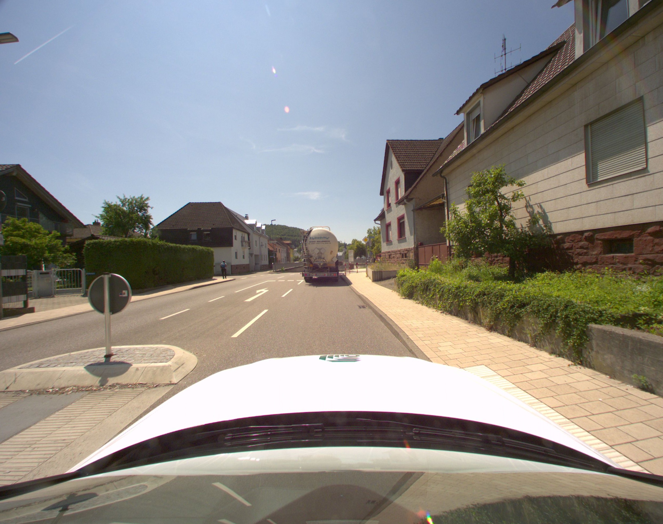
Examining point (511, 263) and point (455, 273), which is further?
point (455, 273)

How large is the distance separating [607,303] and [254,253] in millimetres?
49157

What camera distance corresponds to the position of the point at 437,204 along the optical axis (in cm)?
1512

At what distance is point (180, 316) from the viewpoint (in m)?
7.24

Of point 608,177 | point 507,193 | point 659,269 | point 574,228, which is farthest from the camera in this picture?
point 507,193

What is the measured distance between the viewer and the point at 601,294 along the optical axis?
3.99 meters

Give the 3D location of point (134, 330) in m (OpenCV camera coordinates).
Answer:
(-4.70, 1.61, 5.80)

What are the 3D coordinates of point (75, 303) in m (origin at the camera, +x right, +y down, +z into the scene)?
(-10.49, 1.70, 9.97)

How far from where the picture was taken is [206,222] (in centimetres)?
3667

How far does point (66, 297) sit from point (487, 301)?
17331 mm

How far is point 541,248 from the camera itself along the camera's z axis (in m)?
6.76

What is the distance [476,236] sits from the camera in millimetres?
7238

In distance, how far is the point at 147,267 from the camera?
524 inches

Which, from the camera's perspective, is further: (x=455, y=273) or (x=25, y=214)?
(x=25, y=214)

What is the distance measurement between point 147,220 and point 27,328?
67.3 feet

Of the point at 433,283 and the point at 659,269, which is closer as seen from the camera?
the point at 659,269

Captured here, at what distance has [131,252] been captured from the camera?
12.8 metres

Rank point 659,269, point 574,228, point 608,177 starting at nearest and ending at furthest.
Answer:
point 659,269 < point 608,177 < point 574,228

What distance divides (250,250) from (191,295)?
123 feet

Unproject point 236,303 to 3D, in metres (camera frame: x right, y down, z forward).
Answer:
(-3.79, 1.60, 9.47)

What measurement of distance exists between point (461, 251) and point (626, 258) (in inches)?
138

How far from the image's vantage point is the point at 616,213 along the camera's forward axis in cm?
501

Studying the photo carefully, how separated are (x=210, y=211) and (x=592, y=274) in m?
42.0
